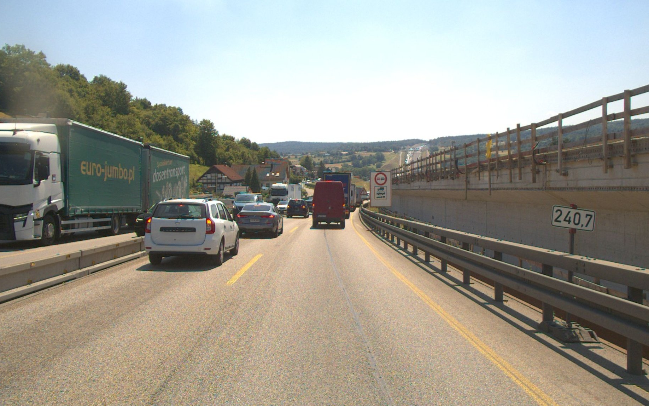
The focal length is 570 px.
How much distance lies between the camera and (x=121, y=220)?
24.6 metres

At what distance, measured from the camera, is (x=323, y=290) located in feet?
32.7

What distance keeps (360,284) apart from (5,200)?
12.9m

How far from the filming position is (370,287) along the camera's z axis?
33.7 ft

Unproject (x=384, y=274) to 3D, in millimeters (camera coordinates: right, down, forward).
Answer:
(1288, 1465, 12336)

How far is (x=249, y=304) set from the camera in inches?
333

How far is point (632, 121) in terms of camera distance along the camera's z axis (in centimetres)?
1363

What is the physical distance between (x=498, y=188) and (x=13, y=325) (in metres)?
20.6

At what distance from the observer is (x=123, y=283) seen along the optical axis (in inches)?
416

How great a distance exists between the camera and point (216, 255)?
12.9m

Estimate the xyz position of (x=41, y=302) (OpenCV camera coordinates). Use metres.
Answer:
(-4.23, 1.42, 8.56)

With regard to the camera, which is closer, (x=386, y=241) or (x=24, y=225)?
(x=24, y=225)

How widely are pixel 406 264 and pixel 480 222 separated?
17410mm

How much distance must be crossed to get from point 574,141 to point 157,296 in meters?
13.0

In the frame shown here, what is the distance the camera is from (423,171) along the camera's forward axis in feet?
136

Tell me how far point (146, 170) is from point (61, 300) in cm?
1982

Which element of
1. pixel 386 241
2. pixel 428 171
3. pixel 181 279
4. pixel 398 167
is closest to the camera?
pixel 181 279

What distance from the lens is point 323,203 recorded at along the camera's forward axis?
1290 inches

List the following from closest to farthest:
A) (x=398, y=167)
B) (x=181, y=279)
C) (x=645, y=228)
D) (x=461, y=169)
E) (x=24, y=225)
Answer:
(x=181, y=279) → (x=645, y=228) → (x=24, y=225) → (x=461, y=169) → (x=398, y=167)

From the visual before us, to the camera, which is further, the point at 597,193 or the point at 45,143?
the point at 45,143

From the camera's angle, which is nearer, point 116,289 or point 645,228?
point 116,289

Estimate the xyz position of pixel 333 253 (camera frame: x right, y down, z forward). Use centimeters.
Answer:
(27, 144, 1692)

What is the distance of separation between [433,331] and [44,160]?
15701 millimetres
